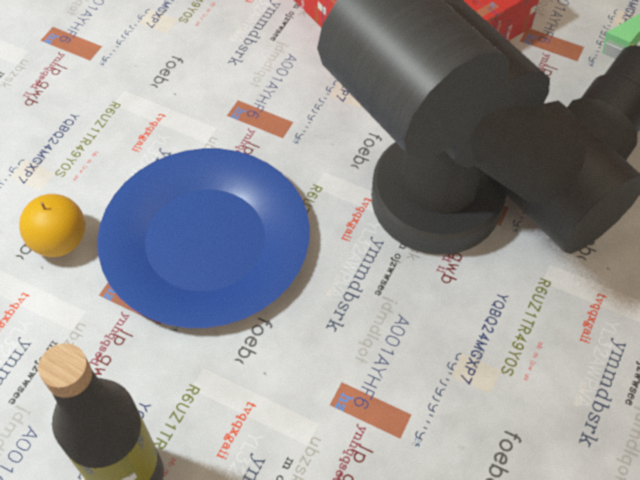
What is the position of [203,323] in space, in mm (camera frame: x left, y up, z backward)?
(106, -76, -819)

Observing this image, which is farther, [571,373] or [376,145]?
[376,145]

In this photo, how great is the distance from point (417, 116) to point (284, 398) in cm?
29.7

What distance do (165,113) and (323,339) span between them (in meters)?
0.32

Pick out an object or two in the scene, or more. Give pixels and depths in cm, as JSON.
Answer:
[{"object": "plate", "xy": [203, 238], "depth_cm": 88.0}]

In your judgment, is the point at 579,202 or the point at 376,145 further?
the point at 376,145

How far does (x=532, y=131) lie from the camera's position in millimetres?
745

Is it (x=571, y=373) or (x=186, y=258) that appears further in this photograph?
(x=186, y=258)

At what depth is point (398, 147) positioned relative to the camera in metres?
0.90

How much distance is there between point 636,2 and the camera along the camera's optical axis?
1055 millimetres

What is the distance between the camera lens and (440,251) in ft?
2.84

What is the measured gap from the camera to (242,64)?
100.4 cm

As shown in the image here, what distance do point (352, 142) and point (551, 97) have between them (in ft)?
0.74

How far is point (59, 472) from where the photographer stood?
0.76 meters

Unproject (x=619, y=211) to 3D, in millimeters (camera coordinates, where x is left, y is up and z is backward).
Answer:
(-287, 27, -857)

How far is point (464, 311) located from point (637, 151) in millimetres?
273

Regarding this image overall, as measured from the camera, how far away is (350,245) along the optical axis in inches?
34.65

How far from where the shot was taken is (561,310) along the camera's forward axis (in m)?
0.84
